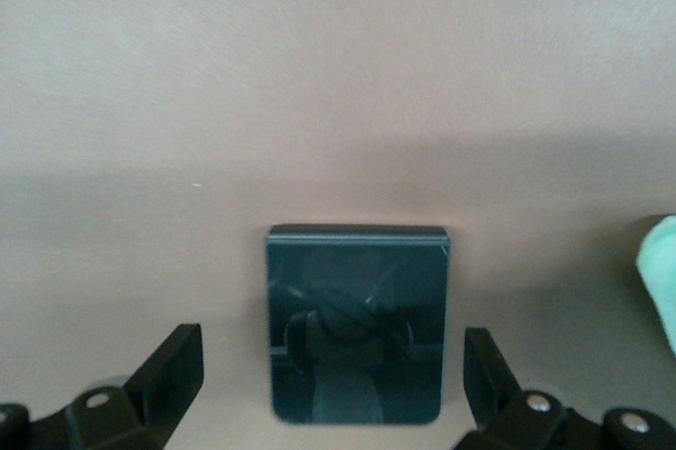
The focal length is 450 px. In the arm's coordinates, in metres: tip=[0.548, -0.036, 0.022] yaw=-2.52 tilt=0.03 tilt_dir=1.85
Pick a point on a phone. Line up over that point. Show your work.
Phone: at (356, 323)
Spot straight below the gripper: (339, 318)
Error right in the image ≈ 0.007 m
Error up in the image ≈ -0.002 m
Image right, in the arm's axes = (cos(yaw), sin(yaw)) = (cos(-2.52), sin(-2.52)) = (-0.813, -0.582)
Image up, in the arm's axes = (-sin(yaw), cos(yaw)) = (0.582, -0.813)
Move = error right × image right + error up × image up = 0.007 × (-0.813, -0.582) + (-0.002) × (0.582, -0.813) = (-0.007, -0.002) m
New position = tip + move = (0.548, -0.036) + (-0.007, -0.002) = (0.541, -0.038) m
Length of the move = √((-0.007)² + (-0.002)²) = 0.007 m
Lined up to begin with (within 0.02 m)? 0.007 < 0.02, so yes
